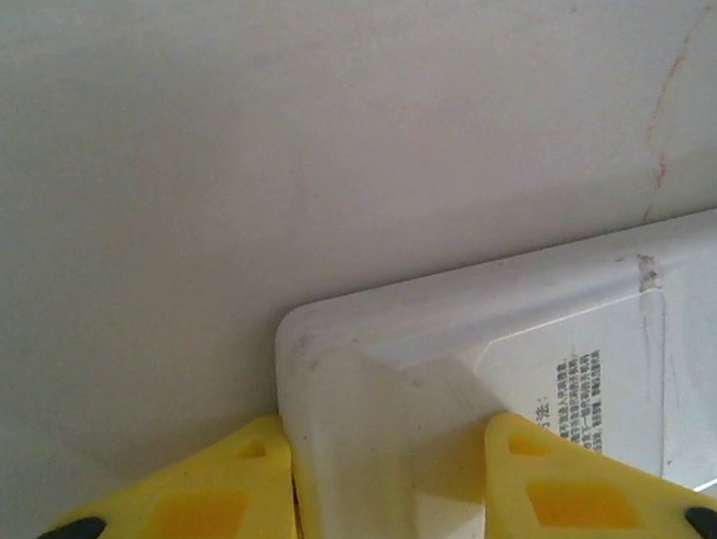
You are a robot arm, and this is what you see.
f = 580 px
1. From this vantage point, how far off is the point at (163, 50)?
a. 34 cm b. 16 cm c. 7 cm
c. 7 cm
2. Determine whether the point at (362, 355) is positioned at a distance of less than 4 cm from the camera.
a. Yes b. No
b. No
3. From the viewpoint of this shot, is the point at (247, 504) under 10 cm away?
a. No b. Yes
b. Yes
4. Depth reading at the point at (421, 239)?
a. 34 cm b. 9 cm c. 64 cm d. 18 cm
b. 9 cm
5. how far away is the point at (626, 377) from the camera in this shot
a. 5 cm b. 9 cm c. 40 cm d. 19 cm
b. 9 cm
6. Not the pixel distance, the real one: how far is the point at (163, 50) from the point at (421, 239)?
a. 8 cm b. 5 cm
b. 5 cm
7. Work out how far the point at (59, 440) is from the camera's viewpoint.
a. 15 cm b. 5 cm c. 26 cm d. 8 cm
d. 8 cm
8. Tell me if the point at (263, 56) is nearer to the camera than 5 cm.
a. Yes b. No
b. No
